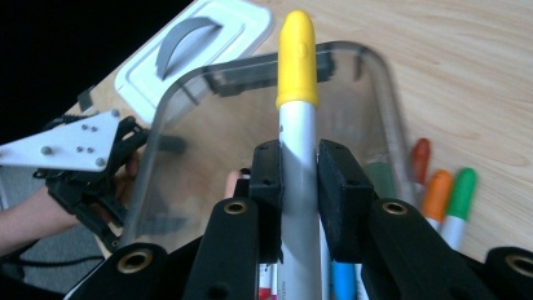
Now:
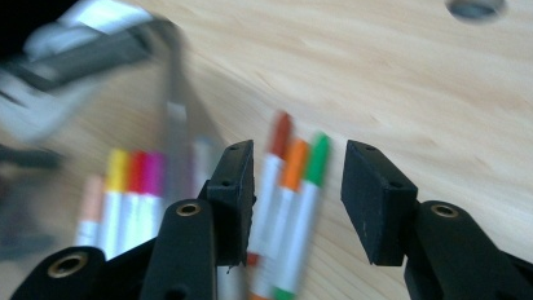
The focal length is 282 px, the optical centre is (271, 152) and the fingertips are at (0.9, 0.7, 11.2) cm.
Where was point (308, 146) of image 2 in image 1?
[452, 179]
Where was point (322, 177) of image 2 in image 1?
[467, 213]
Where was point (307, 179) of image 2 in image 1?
[453, 214]
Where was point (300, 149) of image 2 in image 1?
[446, 181]
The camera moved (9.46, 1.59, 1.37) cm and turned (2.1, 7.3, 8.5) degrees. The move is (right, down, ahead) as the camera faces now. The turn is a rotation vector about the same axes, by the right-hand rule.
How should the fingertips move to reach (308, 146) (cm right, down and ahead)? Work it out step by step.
Match in image 1: (452, 179)
Lens distortion: small
Without the rotation = (452, 179) rotated by (-2.1, -7.3, -8.5) degrees = (408, 164)
Shift in x = 408 - 308 = 100 px
Pixels from centre = 408 - 271 = 137 px
Depth = (focal length * move right - pixels from centre * move ahead) / shift = (282 * 9.46 - 137 * 1.37) / 100 = (2667.72 - 187.69) / 100 = 2480.03 / 100 = 24.8 cm
Right of the camera = (x - centre x) * depth / focal length = (308 - 271) * 24.8 / 282 = 3.3 cm
Down from the camera = (y - centre y) * depth / focal length = (146 - 152) * 24.8 / 282 = -0.5 cm
From the fingertips = (right, down, depth) - fingertips = (3.3, -0.5, 24.8) - (0.9, 0.7, 11.2) = (2.4, -1.2, 13.6) cm
Between the fingers? no
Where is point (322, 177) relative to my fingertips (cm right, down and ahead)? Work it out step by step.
Match in image 1: (467, 213)
Lens distortion: small
Without the rotation = (467, 213) rotated by (-2.1, -7.3, -8.5) degrees = (426, 194)
Shift in x = 426 - 322 = 104 px
Pixels from centre = 426 - 271 = 155 px
Depth = (focal length * move right - pixels from centre * move ahead) / shift = (282 * 9.46 - 155 * 1.37) / 104 = (2667.72 - 212.35) / 104 = 2455.37 / 104 = 23.6 cm
Right of the camera = (x - centre x) * depth / focal length = (322 - 271) * 23.6 / 282 = 4.3 cm
Down from the camera = (y - centre y) * depth / focal length = (177 - 152) * 23.6 / 282 = 2.1 cm
From the fingertips = (right, down, depth) - fingertips = (4.3, 2.1, 23.6) - (0.9, 0.7, 11.2) = (3.4, 1.4, 12.4) cm
Between the fingers? no
